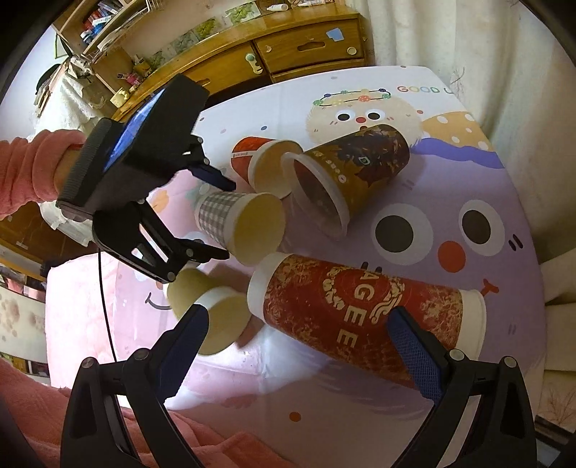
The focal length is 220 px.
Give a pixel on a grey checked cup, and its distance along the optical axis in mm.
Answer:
[234, 221], 195 mm

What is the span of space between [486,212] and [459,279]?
0.302 ft

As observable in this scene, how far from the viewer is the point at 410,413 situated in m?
0.147

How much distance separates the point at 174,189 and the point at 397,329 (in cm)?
40.2

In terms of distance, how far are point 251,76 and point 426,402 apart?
1.036 meters

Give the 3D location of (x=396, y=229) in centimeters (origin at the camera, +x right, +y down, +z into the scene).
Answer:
(10.2, -1.8, 21.3)

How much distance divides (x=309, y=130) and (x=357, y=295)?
26.2 centimetres

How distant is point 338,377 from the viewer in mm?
182

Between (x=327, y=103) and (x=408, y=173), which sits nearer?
(x=408, y=173)

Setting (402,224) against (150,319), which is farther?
(150,319)

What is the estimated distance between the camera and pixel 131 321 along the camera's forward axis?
287 mm

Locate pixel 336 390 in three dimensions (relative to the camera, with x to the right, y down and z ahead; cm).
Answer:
(3.7, 13.7, 17.8)

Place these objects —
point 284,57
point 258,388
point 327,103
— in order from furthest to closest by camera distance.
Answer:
1. point 284,57
2. point 327,103
3. point 258,388

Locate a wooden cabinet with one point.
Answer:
[274, 54]

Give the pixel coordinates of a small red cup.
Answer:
(259, 158)

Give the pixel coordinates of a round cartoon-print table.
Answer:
(450, 180)

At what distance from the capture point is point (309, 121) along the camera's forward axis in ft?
1.005

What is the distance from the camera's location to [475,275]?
0.559ft

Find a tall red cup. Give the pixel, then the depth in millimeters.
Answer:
(364, 320), 125 millimeters

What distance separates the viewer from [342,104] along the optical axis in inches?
11.88

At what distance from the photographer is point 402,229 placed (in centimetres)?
21.1

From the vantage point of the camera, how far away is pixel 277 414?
0.599 ft

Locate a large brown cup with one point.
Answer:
(353,169)
